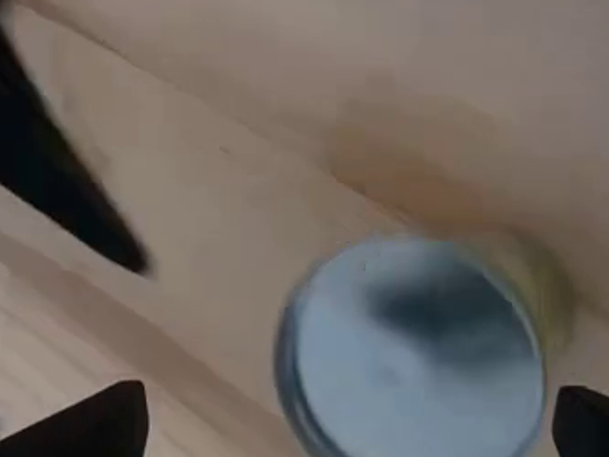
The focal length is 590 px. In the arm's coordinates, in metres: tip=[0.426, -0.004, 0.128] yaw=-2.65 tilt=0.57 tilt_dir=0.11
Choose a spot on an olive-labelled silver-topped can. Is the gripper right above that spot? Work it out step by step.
Olive-labelled silver-topped can: pixel (427, 326)
Going straight down, the gripper lands at: (433, 373)
Gap right in the image ~ -0.002 m
Gap up in the image ~ 0.010 m
Image right, in the arm's axes = (cos(yaw), sin(yaw)) = (cos(-2.65), sin(-2.65)) = (-0.882, -0.472)
Image up, in the arm's axes = (-sin(yaw), cos(yaw)) = (0.472, -0.882)
Move = gap right * image right + gap up * image up = -0.002 * (-0.882, -0.472) + 0.010 * (0.472, -0.882) = (0.006, -0.008) m
New position = tip + move = (0.426, -0.004) + (0.006, -0.008) = (0.432, -0.012) m
Length of the move = sqrt(0.006**2 + (-0.008)**2) = 0.010 m
Lined up (within 0.02 m)? 0.010 < 0.02, so yes
